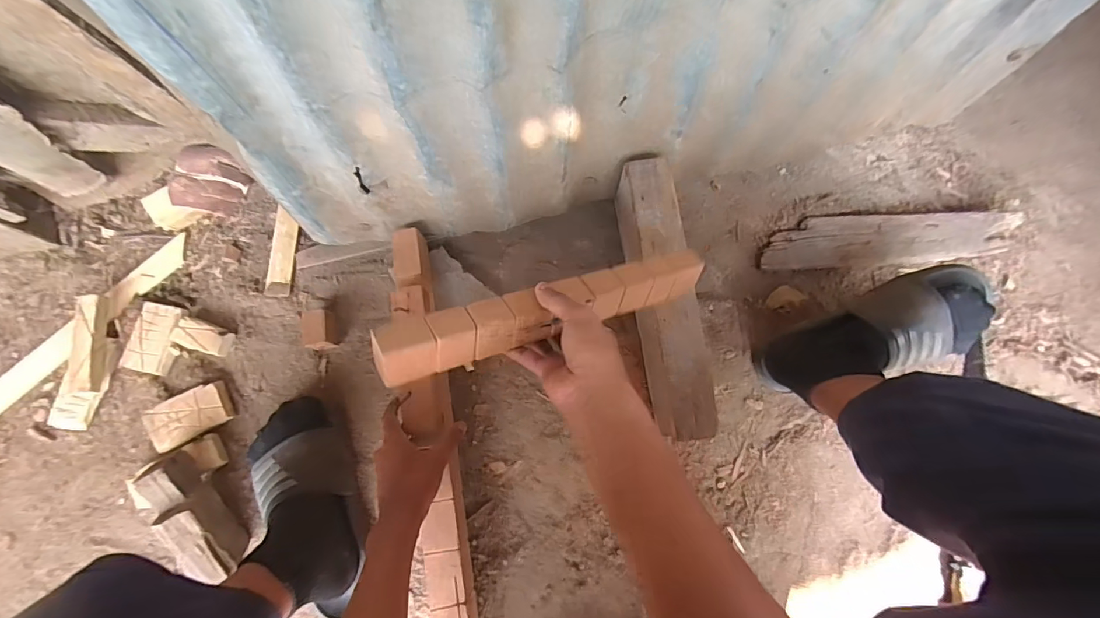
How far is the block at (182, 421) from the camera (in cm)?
61.1
